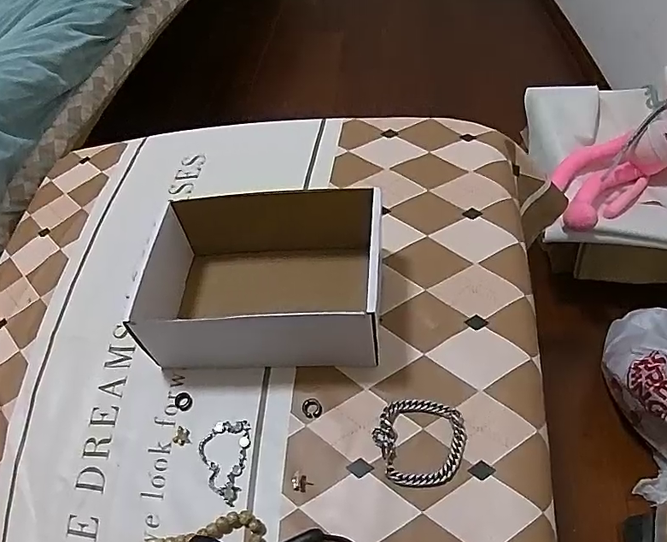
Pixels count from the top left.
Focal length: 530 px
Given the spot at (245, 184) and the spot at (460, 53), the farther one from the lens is the spot at (460, 53).
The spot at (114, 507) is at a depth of three hundred forty-two millimetres.
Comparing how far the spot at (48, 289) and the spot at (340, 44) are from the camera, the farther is the spot at (340, 44).
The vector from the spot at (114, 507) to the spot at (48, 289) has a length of two hundred fifty millimetres.
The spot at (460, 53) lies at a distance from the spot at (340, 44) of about three hundred eighty millimetres.
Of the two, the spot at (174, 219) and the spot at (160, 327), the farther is the spot at (174, 219).
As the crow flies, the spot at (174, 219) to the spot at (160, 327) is one hundred twelve millimetres.
